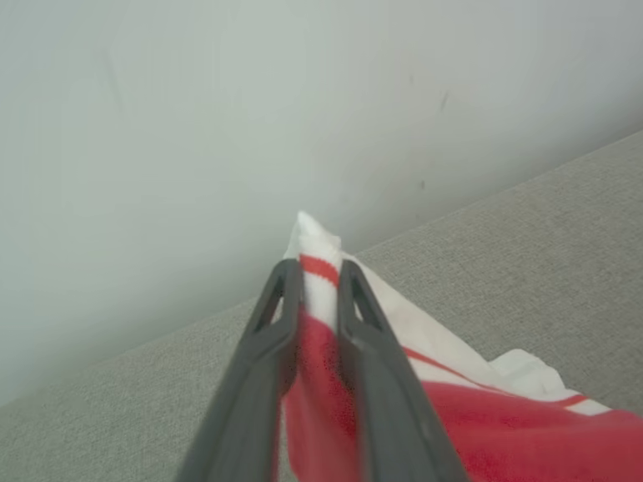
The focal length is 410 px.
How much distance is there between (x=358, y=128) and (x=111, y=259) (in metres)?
0.26

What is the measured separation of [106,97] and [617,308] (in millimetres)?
354

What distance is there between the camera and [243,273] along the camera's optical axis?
1.421 feet

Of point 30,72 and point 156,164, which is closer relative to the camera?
point 30,72

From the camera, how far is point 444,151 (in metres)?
0.43

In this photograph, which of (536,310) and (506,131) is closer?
(536,310)

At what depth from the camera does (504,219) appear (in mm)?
282

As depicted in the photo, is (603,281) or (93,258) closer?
(603,281)

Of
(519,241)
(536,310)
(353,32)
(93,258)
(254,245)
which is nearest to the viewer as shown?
(536,310)

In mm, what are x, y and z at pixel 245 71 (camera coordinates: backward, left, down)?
(-317, 60, -134)

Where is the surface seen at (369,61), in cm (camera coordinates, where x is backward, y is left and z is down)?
(-34.9, -4.1, -15.4)

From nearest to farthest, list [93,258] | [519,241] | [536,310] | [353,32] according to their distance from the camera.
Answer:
[536,310] → [519,241] → [353,32] → [93,258]

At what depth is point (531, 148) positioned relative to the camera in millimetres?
477

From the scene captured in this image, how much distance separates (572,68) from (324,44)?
0.28 meters

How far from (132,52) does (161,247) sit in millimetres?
172

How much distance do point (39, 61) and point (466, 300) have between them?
12.58 inches

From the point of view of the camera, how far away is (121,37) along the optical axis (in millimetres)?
274

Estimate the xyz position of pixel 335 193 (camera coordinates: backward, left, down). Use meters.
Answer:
(-0.417, -0.015, -0.050)

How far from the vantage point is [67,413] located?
0.22 m

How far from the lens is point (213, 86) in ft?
1.03

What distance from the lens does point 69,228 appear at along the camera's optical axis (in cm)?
33.6

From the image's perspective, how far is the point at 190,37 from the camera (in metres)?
0.29

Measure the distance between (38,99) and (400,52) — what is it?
0.29m
